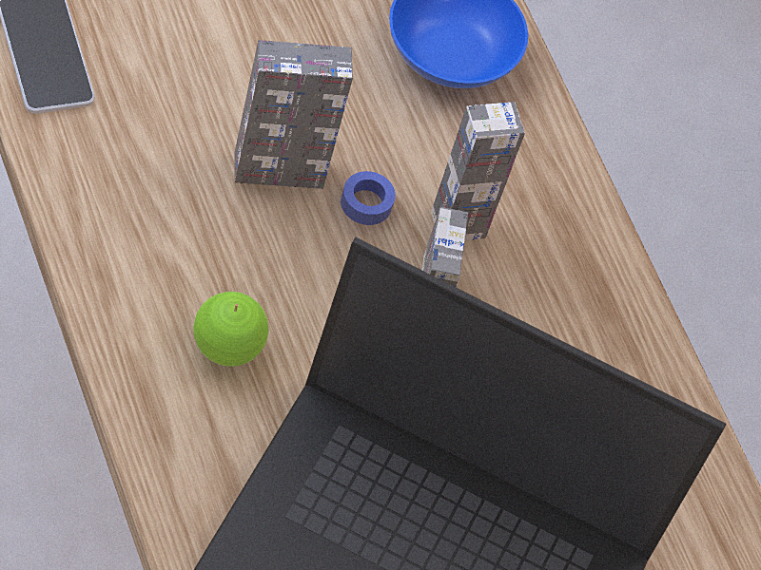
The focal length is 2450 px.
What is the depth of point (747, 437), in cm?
326.1
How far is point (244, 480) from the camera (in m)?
2.235
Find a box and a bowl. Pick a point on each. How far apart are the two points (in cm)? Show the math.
Box: at (292, 113), depth ≈ 231.9 cm
Bowl: at (459, 39), depth ≈ 255.5 cm
Difference in the image plane ≈ 19.1 cm
Depth difference = 255.5 - 231.9 = 23.6 cm
Total distance = √(difference in the image plane² + depth difference²) = √(19.1² + 23.6²) = 30.4 cm
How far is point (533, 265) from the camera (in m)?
2.421
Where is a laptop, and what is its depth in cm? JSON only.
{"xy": [459, 445], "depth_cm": 225.1}
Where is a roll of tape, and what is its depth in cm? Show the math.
Pixel: (374, 186)
Edges: (342, 191), (392, 205)
Size in pixels = √((392 - 342)² + (205 - 191)²) = 52 px
Physical size ≈ 5.1 cm
Depth = focal length × physical size / size in pixels = 2450 × 5.1 / 52 = 240.3 cm
